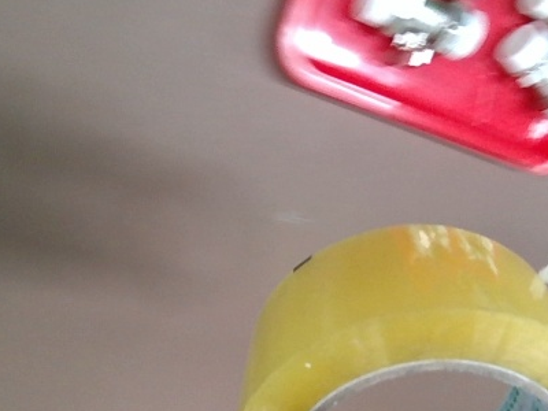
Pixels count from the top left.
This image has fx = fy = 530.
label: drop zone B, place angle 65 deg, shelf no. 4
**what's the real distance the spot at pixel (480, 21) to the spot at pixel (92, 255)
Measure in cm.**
around 39.0 cm

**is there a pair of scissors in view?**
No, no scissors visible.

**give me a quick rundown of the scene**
A roll of clear yellowish tape sits at the bottom right on a plain greyish-brown surface. A red tray holding some white and metallic parts is in the top right corner, and the image is a bit blurry.

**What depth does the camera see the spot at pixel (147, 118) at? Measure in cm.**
around 44.7 cm

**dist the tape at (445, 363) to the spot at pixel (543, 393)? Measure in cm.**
around 2.6 cm

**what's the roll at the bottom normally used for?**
It's normally used for sealing boxes and packages.

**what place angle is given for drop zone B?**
The place angle for drop zone B is 65 deg.

